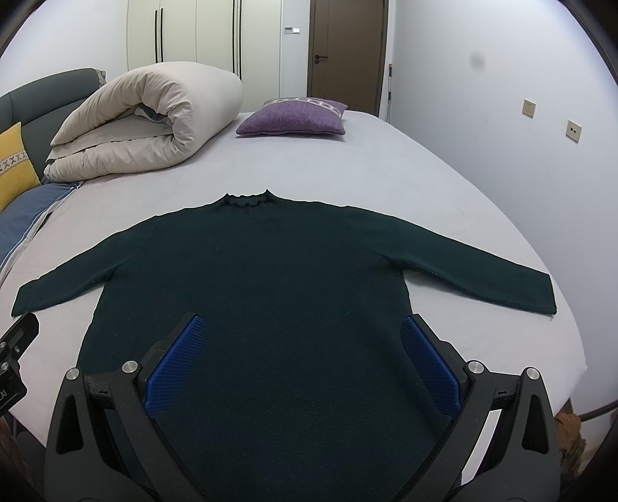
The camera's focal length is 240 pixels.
(1) Give the 3D distance separating the dark green sweater at pixel (266, 294) and the bed at pixel (386, 170). (in centimetres) Roughly is fine.
Solution: 52cm
(2) whats closer to the camera the point at (342, 88) or the bed at pixel (386, 170)
Solution: the bed at pixel (386, 170)
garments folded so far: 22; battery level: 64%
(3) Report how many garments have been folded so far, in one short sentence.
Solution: 22 garments have been folded so far.
(4) what is distance of the point at (277, 365) to the camera
(in centimetres) Roughly is fine.
Solution: 24cm
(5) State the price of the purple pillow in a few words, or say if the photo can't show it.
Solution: Can't tell from the photo
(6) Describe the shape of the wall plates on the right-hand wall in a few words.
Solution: Small and roughly square
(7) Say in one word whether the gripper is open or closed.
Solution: Open
